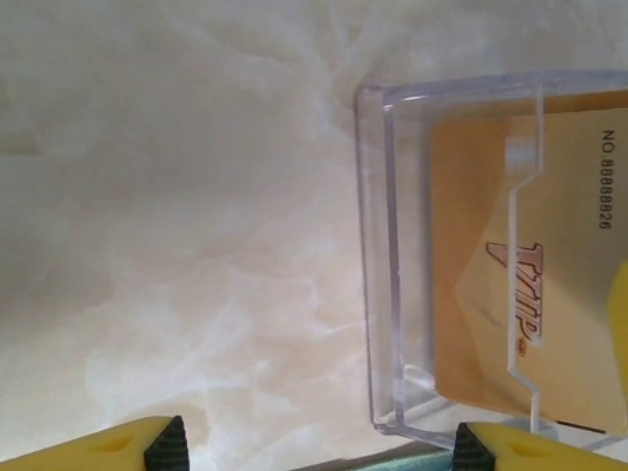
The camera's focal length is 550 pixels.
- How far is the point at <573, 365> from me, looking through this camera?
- ~145 mm
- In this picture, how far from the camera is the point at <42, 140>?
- ~112 mm
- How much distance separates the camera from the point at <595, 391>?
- ~142 mm
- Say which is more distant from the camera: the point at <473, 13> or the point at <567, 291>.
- the point at <473, 13>
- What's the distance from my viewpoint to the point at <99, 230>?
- ~120 mm
